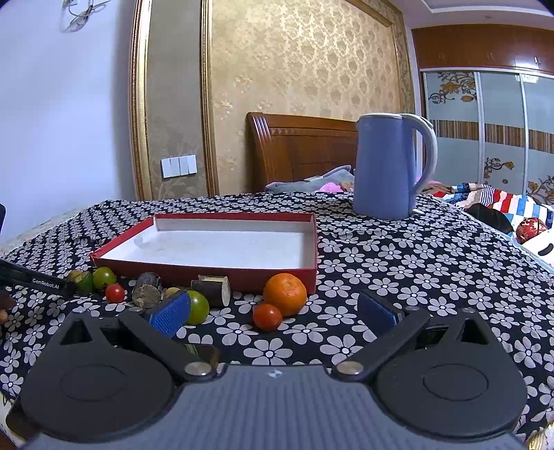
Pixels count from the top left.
Along the viewing axis, point [365, 35] lies beyond point [336, 239] by 5 ft.
Along the viewing axis, point [416, 37] lies beyond point [155, 95] by 5 ft.
Along the viewing axis, point [309, 93] lies beyond point [212, 154] by 1 ft.
Between point [309, 93] and point [212, 154], the distance is 3 ft.
Measured in 3D, the distance from point [155, 95] to point [85, 247] is 3 ft.
